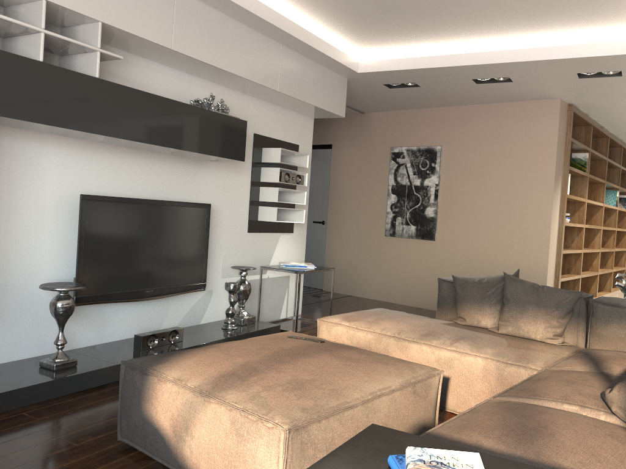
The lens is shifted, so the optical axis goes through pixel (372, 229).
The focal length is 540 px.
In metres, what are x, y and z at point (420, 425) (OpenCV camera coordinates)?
(0.22, 0.88, 2.41)

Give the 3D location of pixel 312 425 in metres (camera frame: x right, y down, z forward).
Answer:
(-0.21, 0.68, 1.86)

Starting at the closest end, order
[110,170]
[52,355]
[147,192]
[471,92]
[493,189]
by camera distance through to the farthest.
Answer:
[52,355]
[110,170]
[147,192]
[471,92]
[493,189]

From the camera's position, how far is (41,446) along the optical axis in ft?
7.65

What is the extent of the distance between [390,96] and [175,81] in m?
2.80

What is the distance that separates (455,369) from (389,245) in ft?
13.4

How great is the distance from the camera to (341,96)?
5452 millimetres

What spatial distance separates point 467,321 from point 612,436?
5.82 feet

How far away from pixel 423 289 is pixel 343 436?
189 inches

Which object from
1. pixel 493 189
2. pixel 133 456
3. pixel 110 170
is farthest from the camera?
pixel 493 189

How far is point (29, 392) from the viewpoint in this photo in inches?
108

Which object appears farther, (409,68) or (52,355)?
(409,68)

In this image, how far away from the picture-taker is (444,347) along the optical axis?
3060 millimetres

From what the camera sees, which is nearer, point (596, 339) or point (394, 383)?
point (394, 383)

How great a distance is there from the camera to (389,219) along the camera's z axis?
22.9 ft

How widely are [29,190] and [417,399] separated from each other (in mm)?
2532

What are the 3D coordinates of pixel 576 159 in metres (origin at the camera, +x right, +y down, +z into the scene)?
(2.57, -0.88, 6.74)

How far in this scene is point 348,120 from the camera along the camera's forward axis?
748cm

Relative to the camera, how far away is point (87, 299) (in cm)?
338

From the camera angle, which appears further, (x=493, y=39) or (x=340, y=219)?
(x=340, y=219)

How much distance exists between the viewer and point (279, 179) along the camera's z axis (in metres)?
4.89

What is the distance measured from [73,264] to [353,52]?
3.19 m

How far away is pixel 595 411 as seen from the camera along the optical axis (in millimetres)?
1957
